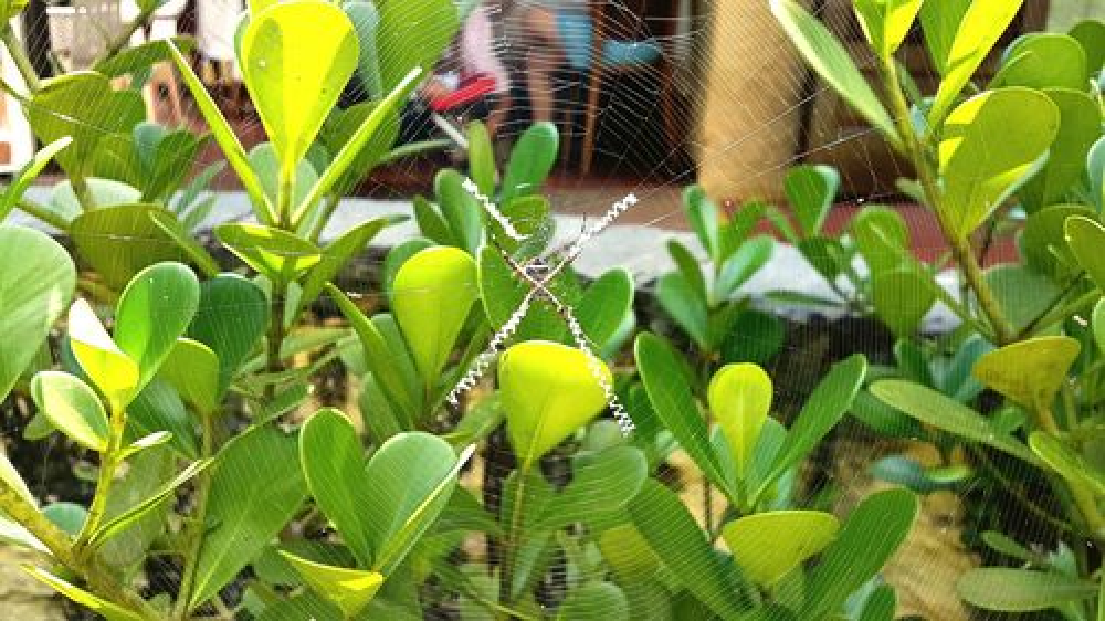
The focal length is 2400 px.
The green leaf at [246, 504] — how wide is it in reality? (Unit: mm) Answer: 36 mm.
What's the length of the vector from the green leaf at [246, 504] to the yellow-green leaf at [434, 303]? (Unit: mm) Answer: 122 mm.
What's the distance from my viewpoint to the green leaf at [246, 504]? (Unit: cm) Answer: 106.3 cm.
